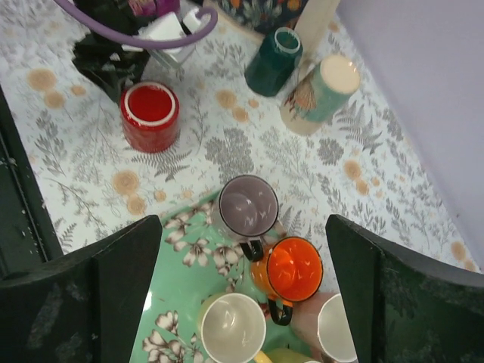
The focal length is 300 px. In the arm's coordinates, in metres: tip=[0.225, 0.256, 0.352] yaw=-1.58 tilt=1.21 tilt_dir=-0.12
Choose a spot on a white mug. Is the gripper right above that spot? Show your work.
White mug: pixel (231, 321)
Spot straight below the gripper: (183, 265)
Offset right in the picture ≈ 0.077 m
Offset up in the picture ≈ -0.083 m
Picture right, in the arm's axes = (cos(yaw), sin(yaw)) = (cos(-1.58), sin(-1.58)) = (-0.009, -1.000)
Picture up, in the arm's axes = (-sin(yaw), cos(yaw)) = (1.000, -0.009)
Move = offset right × picture right + offset up × picture up = 0.077 × (-0.009, -1.000) + (-0.083) × (1.000, -0.009) = (-0.084, -0.076) m
Goal = tip + move = (0.225, 0.256) + (-0.084, -0.076) = (0.141, 0.180) m
Distance to move = √((-0.084)² + (-0.076)²) = 0.113 m
Lined up (within 0.02 m)? 0.113 ≥ 0.02, so no
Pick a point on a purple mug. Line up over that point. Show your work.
Purple mug: pixel (246, 206)
Spot straight below the gripper: (183, 265)
Offset right in the picture ≈ 0.098 m
Offset up in the picture ≈ 0.097 m
Picture right, in the arm's axes = (cos(yaw), sin(yaw)) = (cos(-1.58), sin(-1.58)) = (-0.009, -1.000)
Picture up, in the arm's axes = (-sin(yaw), cos(yaw)) = (1.000, -0.009)
Move = offset right × picture right + offset up × picture up = 0.098 × (-0.009, -1.000) + 0.097 × (1.000, -0.009) = (0.096, -0.099) m
Goal = tip + move = (0.225, 0.256) + (0.096, -0.099) = (0.321, 0.157) m
Distance to move = √(0.096² + (-0.099)²) = 0.138 m
Already lined up (within 0.02 m)? 0.138 ≥ 0.02, so no
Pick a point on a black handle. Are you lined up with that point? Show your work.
Black handle: pixel (252, 249)
Spot straight below the gripper: (183, 265)
Offset right in the picture ≈ 0.090 m
Offset up in the picture ≈ 0.019 m
Picture right, in the arm's axes = (cos(yaw), sin(yaw)) = (cos(-1.58), sin(-1.58)) = (-0.009, -1.000)
Picture up, in the arm's axes = (-sin(yaw), cos(yaw)) = (1.000, -0.009)
Move = offset right × picture right + offset up × picture up = 0.090 × (-0.009, -1.000) + 0.019 × (1.000, -0.009) = (0.018, -0.090) m
Goal = tip + move = (0.225, 0.256) + (0.018, -0.090) = (0.243, 0.166) m
Distance to move = √(0.018² + (-0.090)²) = 0.092 m
Lined up (within 0.02 m)? 0.092 ≥ 0.02, so no
